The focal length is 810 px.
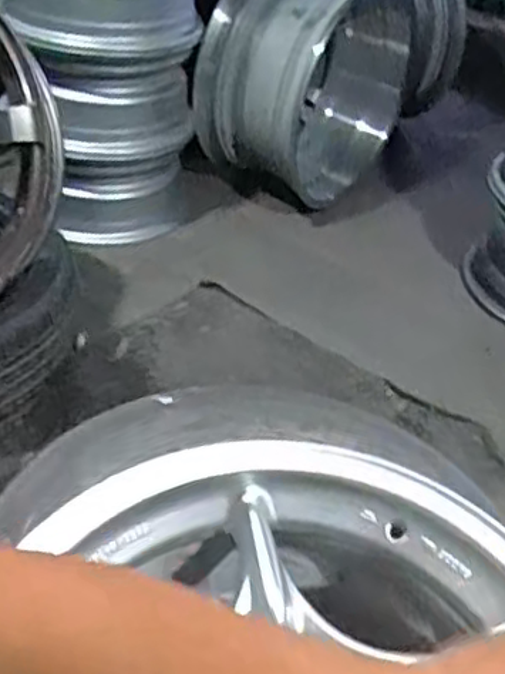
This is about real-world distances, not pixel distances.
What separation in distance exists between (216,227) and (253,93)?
0.312 meters

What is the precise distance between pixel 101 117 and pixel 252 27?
40.8cm

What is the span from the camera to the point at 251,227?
160.0 centimetres

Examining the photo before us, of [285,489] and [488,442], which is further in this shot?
[488,442]

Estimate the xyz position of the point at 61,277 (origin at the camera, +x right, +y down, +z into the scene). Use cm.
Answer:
(-27.9, -8.8, 119.3)

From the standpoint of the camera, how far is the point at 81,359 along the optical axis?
1226 millimetres

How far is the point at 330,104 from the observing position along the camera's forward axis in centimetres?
182.7

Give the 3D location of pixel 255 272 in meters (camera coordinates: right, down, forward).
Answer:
(0.005, -0.115, 1.452)

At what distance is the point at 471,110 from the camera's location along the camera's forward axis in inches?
74.99

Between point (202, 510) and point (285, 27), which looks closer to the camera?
point (202, 510)

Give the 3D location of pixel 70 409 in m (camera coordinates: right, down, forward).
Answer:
(-0.259, 0.103, 1.161)

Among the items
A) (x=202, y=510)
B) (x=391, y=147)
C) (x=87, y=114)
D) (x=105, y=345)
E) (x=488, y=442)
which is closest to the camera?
(x=202, y=510)

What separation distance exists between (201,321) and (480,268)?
1.812 ft

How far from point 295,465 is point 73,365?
2.230 feet

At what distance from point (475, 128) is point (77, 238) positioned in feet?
3.223

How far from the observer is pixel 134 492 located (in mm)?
553

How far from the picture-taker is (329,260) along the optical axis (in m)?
1.515

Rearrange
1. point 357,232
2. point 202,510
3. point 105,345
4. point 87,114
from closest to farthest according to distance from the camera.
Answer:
1. point 202,510
2. point 105,345
3. point 87,114
4. point 357,232

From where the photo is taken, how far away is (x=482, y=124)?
6.191 ft

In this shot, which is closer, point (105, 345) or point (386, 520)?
point (386, 520)

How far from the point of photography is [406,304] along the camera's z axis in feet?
4.638

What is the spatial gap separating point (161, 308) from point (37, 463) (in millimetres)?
537

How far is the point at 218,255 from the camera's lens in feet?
4.882
